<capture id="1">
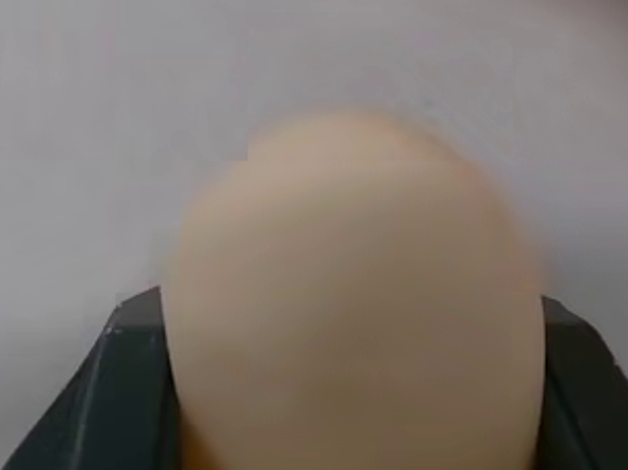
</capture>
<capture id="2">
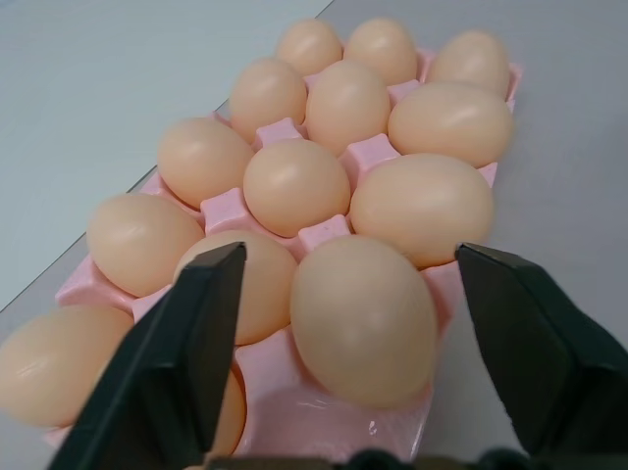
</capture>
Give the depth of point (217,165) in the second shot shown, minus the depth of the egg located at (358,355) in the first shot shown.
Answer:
9.4 centimetres
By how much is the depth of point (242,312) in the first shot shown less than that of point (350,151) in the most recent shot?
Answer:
9.3 centimetres
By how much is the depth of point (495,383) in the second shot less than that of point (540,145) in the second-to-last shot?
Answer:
3.4 centimetres
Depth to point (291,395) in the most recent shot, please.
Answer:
11.4 centimetres
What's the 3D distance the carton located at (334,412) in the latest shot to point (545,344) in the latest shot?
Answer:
7.0 centimetres
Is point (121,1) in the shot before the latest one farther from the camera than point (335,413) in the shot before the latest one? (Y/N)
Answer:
Y
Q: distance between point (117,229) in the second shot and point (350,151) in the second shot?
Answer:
9.5 centimetres
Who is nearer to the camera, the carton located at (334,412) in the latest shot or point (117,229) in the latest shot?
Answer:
the carton located at (334,412) in the latest shot
